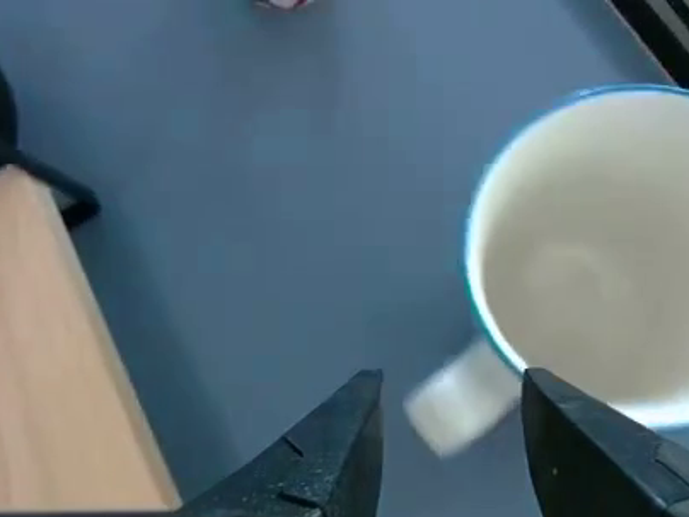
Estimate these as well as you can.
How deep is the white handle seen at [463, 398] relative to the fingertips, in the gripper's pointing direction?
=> 5.0 centimetres.
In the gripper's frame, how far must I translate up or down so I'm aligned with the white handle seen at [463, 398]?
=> Down: 2.7 centimetres.
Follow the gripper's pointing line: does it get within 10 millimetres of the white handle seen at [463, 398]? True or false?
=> False.
